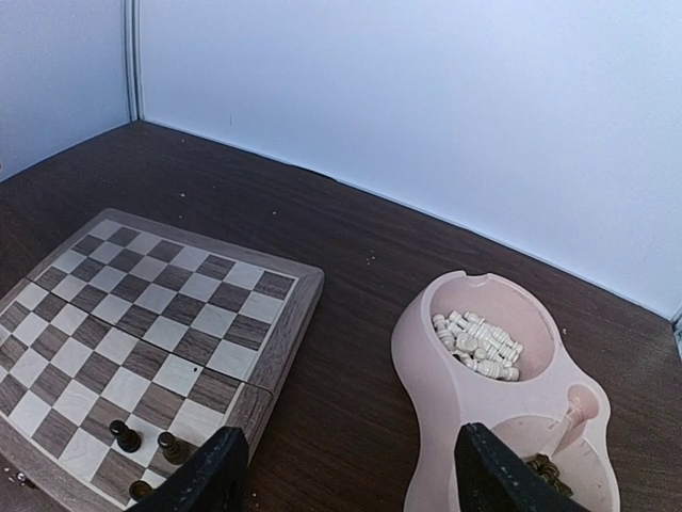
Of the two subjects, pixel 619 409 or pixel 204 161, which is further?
pixel 204 161

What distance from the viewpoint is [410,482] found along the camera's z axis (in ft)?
0.724

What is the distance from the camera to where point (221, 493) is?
0.243 ft

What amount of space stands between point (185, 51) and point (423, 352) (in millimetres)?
688

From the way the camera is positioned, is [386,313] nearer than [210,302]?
No

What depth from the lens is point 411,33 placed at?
427 millimetres

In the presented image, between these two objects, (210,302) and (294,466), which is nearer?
(294,466)

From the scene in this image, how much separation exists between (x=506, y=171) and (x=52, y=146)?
0.852 metres

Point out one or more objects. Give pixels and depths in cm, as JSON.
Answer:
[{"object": "pink bowl", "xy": [426, 363], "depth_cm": 26.5}]

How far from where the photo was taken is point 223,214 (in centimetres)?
44.3

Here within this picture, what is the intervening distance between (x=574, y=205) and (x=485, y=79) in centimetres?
21.5

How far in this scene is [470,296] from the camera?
0.345 metres

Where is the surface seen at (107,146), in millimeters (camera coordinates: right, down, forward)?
(-462, -206, 573)

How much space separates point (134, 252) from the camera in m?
0.327

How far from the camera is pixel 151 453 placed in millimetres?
185

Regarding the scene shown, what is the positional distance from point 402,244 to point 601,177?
299mm

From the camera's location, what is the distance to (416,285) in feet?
1.284

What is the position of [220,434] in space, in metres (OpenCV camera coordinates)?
(-0.034, 0.048, 0.084)
